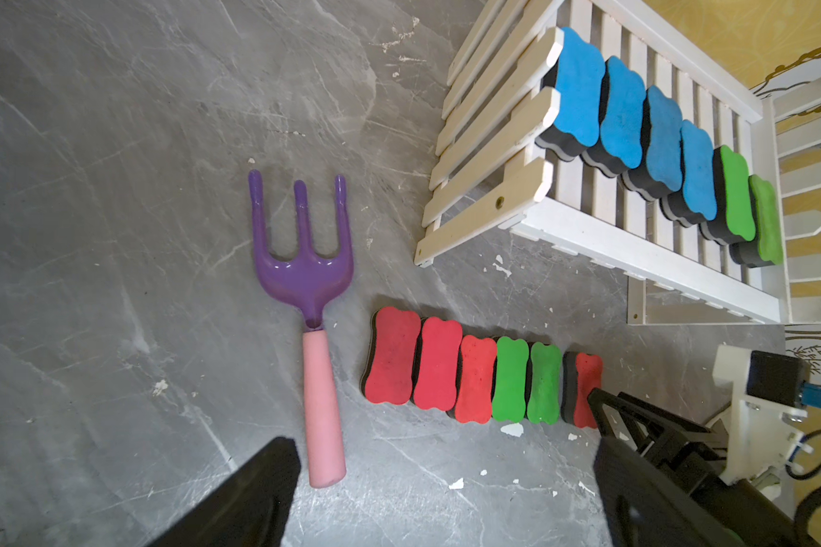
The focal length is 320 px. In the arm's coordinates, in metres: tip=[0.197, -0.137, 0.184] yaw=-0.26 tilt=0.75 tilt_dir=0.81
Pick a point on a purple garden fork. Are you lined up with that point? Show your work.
Purple garden fork: pixel (303, 276)
Going straight down, the gripper lands at: (349, 379)
Gap right in the image ≈ -0.040 m
Gap up in the image ≈ 0.076 m
Image right, in the arm's axes = (cos(yaw), sin(yaw)) = (cos(-0.26), sin(-0.26)) = (0.966, -0.257)
Image up, in the arm's axes = (-sin(yaw), cos(yaw)) = (0.257, 0.966)
Move = gap right * image right + gap up * image up = -0.040 * (0.966, -0.257) + 0.076 * (0.257, 0.966) = (-0.019, 0.084) m
Goal = tip + move = (0.197, -0.137) + (-0.019, 0.084) = (0.178, -0.053) m
Length of the move = sqrt((-0.019)^2 + 0.084^2) = 0.086 m
Lined up (within 0.02 m)? 0.086 >= 0.02, so no
